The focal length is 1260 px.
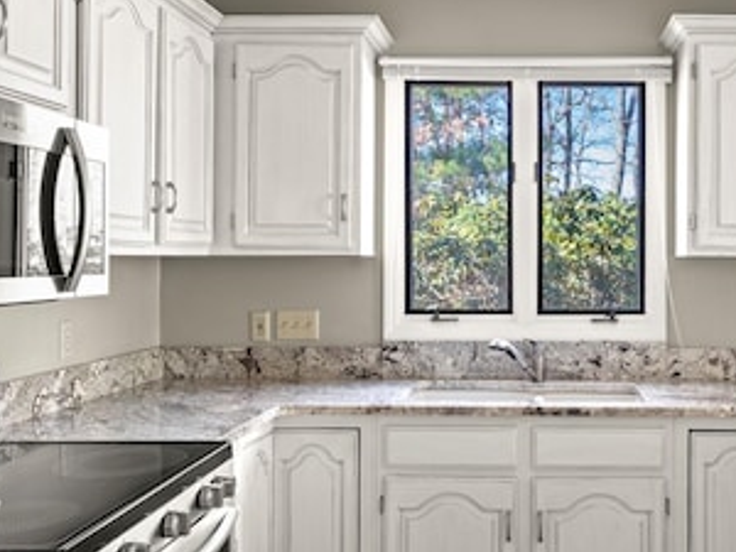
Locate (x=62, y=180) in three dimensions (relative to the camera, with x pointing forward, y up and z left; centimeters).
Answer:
(261, 19, 61)

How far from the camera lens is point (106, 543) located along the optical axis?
78.3 inches

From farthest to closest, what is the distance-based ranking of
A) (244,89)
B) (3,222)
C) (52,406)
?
(244,89) → (52,406) → (3,222)

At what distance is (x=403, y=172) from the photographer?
179 inches

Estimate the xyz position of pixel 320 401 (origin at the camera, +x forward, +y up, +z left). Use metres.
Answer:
(3.89, -0.39, 0.15)

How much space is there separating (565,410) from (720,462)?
50cm

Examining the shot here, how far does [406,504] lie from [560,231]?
1.24 metres

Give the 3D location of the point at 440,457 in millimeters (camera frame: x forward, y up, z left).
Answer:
(3811, -553, -220)

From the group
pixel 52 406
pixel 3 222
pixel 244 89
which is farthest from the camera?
pixel 244 89

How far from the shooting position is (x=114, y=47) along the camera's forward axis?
11.0ft

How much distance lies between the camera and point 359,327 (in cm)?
457

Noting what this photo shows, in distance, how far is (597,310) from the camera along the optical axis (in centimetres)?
449

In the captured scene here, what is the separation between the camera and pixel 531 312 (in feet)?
14.7

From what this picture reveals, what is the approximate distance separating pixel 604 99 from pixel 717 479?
1489 mm

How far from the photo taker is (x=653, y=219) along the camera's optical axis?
4458 millimetres

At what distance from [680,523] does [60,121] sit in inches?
86.2

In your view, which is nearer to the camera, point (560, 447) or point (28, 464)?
point (28, 464)

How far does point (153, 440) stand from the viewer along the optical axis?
2.92 m

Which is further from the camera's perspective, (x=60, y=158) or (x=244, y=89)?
(x=244, y=89)

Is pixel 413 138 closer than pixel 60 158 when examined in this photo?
No

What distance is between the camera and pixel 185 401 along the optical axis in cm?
388

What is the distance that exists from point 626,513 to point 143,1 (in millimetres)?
2038

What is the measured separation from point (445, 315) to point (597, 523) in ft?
3.47
